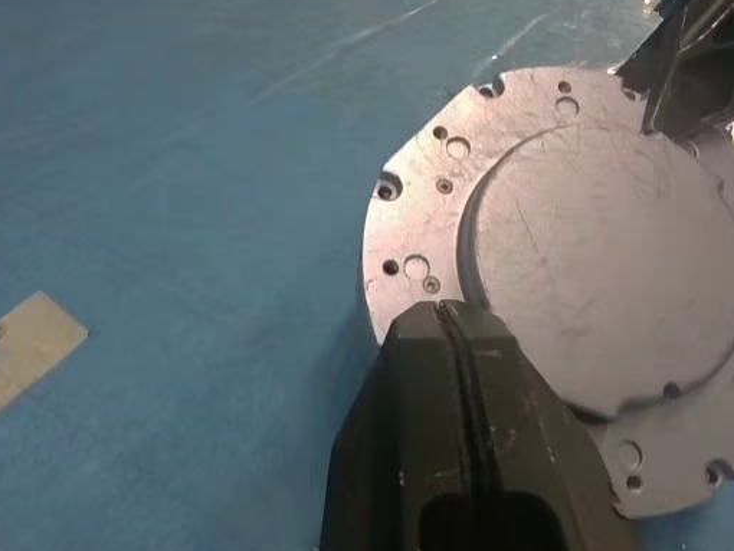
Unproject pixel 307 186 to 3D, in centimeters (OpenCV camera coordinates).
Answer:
(-2.0, -3.0, 19.3)

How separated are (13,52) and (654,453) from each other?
0.970 ft

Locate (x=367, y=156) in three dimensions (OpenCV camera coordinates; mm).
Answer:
(1, -44, 207)

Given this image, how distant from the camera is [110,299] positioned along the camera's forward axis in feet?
0.510

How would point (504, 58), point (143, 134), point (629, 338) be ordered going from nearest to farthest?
point (629, 338) → point (143, 134) → point (504, 58)

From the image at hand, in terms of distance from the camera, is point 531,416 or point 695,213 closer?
point 531,416

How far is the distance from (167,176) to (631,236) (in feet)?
0.490

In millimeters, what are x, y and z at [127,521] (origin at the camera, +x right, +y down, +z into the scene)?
(-49, 50, 115)

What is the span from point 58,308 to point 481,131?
0.392 ft

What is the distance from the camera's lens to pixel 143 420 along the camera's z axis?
13.1cm

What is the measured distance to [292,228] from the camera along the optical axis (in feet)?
0.583

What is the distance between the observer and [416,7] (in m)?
0.303

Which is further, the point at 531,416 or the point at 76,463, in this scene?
the point at 76,463

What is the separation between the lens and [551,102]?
128 millimetres

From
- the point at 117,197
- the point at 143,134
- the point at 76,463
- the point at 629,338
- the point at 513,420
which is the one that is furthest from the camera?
the point at 143,134

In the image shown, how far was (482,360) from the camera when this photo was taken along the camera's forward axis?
0.074 metres

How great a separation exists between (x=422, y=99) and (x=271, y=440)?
16.2cm

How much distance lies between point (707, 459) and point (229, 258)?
0.422 ft

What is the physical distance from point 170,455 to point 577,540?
96mm

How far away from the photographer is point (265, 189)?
0.191 meters

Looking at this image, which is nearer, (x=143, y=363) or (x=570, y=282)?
(x=570, y=282)

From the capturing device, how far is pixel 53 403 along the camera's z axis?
0.133 meters

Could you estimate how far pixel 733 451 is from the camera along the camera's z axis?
10.4cm
